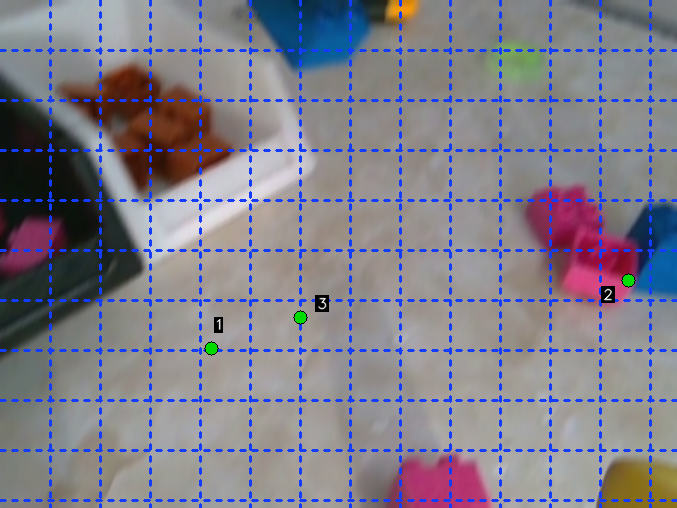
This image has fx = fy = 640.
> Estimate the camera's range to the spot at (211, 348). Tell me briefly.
The spot at (211, 348) sits 31.6 centimeters from the camera.
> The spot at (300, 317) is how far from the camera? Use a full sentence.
The spot at (300, 317) lies at roughly 33.6 centimeters from the camera.
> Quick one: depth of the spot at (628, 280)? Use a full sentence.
The camera is separated from the spot at (628, 280) by 34.9 centimeters.
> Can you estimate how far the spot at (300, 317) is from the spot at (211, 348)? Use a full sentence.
The segment joining the spot at (211, 348) and the spot at (300, 317) has a length of 5.0 centimeters.
